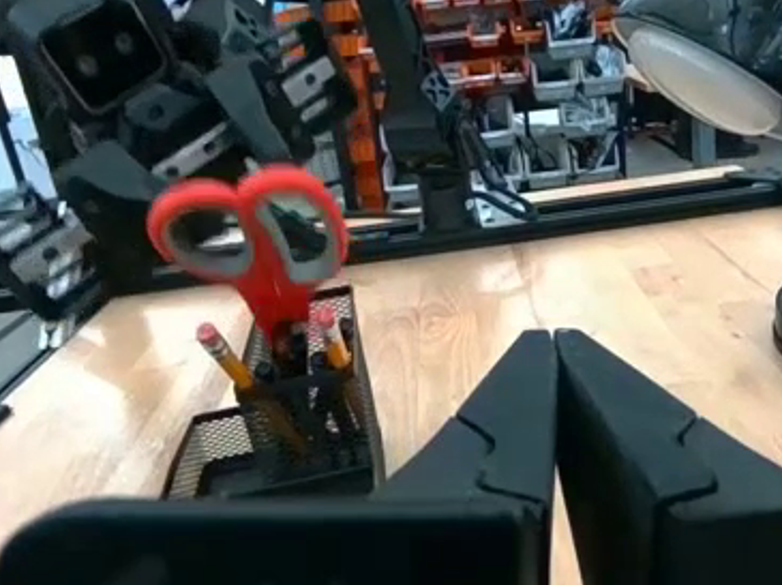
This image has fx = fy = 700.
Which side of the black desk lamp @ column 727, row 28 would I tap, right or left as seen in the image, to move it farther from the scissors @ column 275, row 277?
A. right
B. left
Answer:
B. left
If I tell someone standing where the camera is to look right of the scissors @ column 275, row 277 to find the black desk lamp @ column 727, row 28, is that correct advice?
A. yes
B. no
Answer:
A. yes
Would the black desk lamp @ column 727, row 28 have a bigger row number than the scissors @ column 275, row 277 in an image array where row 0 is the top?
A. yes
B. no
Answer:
B. no
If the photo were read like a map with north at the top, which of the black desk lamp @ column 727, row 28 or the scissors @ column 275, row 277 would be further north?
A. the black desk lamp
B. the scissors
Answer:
A. the black desk lamp
